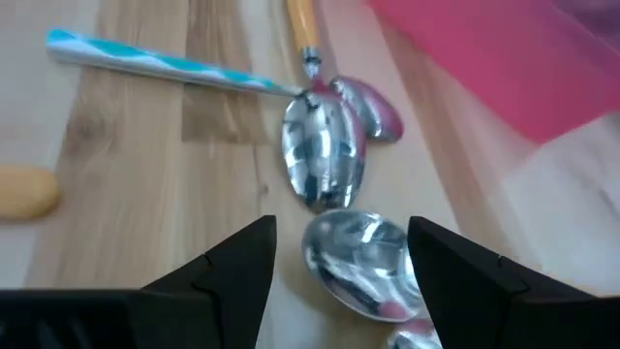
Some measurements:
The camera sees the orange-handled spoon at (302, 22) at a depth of 196 mm.
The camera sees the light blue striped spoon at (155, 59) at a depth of 145 mm.
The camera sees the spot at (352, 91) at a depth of 177 mm.
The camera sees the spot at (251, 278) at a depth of 77 mm.
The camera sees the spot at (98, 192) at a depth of 118 mm.
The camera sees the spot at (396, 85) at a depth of 203 mm.
